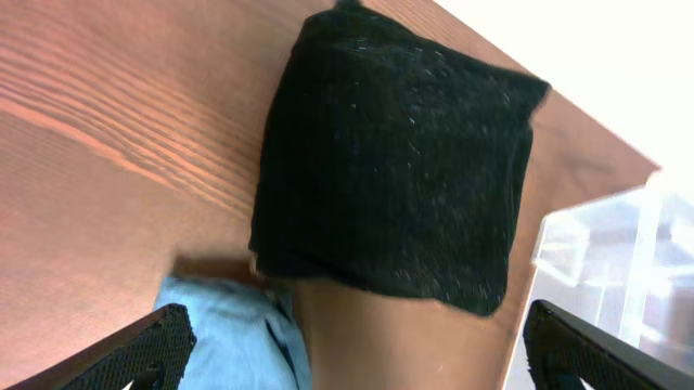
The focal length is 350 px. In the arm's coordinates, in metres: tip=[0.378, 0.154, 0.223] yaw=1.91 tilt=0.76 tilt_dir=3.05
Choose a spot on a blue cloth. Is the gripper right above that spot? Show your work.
Blue cloth: at (234, 332)
Where the gripper would land: (255, 290)
Gap right in the image ≈ -0.014 m
Gap up in the image ≈ -0.028 m
Image right, in the arm's axes = (cos(yaw), sin(yaw)) = (cos(1.91), sin(1.91)) = (-0.333, 0.943)
Image up, in the arm's axes = (-sin(yaw), cos(yaw)) = (-0.943, -0.333)
Move = gap right * image right + gap up * image up = -0.014 * (-0.333, 0.943) + (-0.028) * (-0.943, -0.333) = (0.031, -0.004) m
New position = tip + move = (0.378, 0.154) + (0.031, -0.004) = (0.409, 0.150) m
Length of the move = sqrt(0.031^2 + (-0.004)^2) = 0.031 m
Lined up (within 0.02 m)? 0.031 >= 0.02, so no
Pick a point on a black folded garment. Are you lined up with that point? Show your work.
Black folded garment: at (401, 163)
Where the gripper would land: (255, 290)
Gap right in the image ≈ 0.124 m
Gap up in the image ≈ 0.113 m
Image right, in the arm's axes = (cos(yaw), sin(yaw)) = (cos(1.91), sin(1.91)) = (-0.333, 0.943)
Image up, in the arm's axes = (-sin(yaw), cos(yaw)) = (-0.943, -0.333)
Move = gap right * image right + gap up * image up = 0.124 * (-0.333, 0.943) + 0.113 * (-0.943, -0.333) = (-0.148, 0.079) m
New position = tip + move = (0.378, 0.154) + (-0.148, 0.079) = (0.230, 0.233) m
Length of the move = sqrt((-0.148)^2 + 0.079^2) = 0.168 m
Lined up (within 0.02 m)? 0.168 >= 0.02, so no
